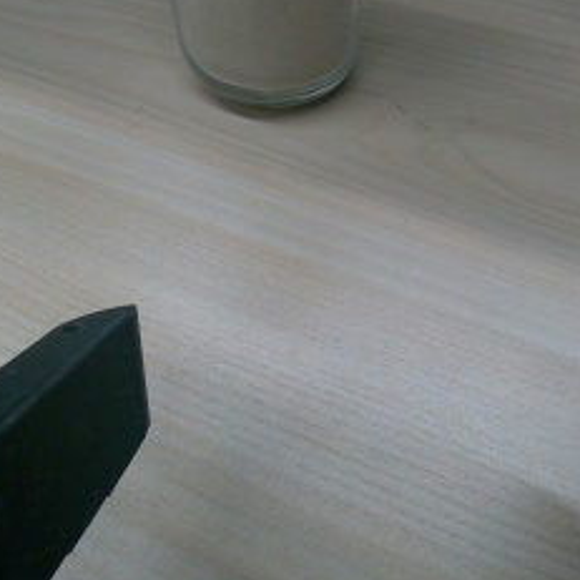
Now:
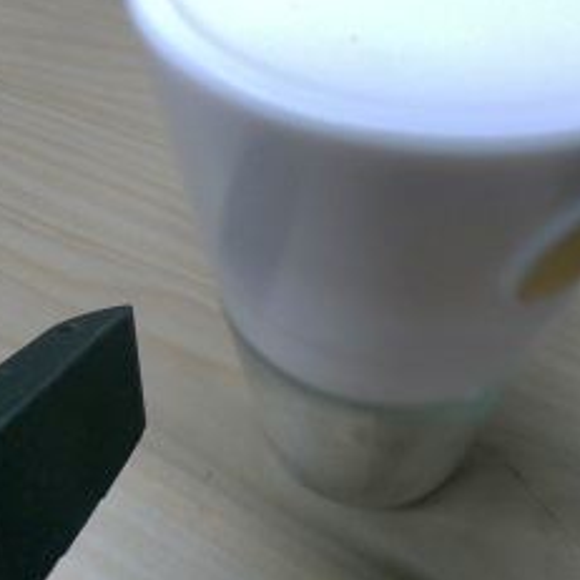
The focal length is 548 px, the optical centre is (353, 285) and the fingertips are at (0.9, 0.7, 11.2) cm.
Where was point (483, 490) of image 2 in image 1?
[369, 115]
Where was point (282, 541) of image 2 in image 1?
[205, 141]
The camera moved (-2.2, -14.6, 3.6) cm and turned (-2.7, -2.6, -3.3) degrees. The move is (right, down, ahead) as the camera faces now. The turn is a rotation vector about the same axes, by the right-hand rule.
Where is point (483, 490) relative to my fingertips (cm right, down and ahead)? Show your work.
Same point in image 1: (369, 115)
Lens distortion: small
Without the rotation = (369, 115) rotated by (2.7, 2.6, 3.3) degrees = (405, 88)
Disparity in y = 88 - 490 = -402 px
Pixels from centre = 88 - 285 = -197 px
Depth = (focal length * move down - pixels from centre * move ahead) / disparity = (548 * (-14.6) - (-197) * 3.6) / (-402) = (-8000.8 - (-709.2)) / (-402) = -7291.6 / (-402) = 18.1 cm
Right of the camera = (x - centre x) * depth / focal length = (483 - 353) * 18.1 / 548 = 4.3 cm
Down from the camera = (y - centre y) * depth / focal length = (490 - 285) * 18.1 / 548 = 6.8 cm
Offset = (right, down, depth) - fingertips = (4.3, 6.8, 18.1) - (0.9, 0.7, 11.2) = (3.4, 6.1, 6.9) cm
If I closed now, would that point be between the fingertips? no
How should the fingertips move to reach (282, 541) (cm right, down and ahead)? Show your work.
Same point in image 1: (205, 141)
Lens distortion: small
Without the rotation = (205, 141) rotated by (2.7, 2.6, 3.3) degrees = (239, 107)
Disparity in y = 107 - 541 = -434 px
Pixels from centre = 107 - 285 = -178 px
Depth = (focal length * move down - pixels from centre * move ahead) / disparity = (548 * (-14.6) - (-178) * 3.6) / (-434) = (-8000.8 - (-640.8)) / (-434) = -7360 / (-434) = 17.0 cm
Right of the camera = (x - centre x) * depth / focal length = (282 - 353) * 17.0 / 548 = -2.2 cm
Down from the camera = (y - centre y) * depth / focal length = (541 - 285) * 17.0 / 548 = 7.9 cm
Offset = (right, down, depth) - fingertips = (-2.2, 7.9, 17.0) - (0.9, 0.7, 11.2) = (-3.1, 7.2, 5.8) cm
If I closed now, would that point be between the fingertips? no
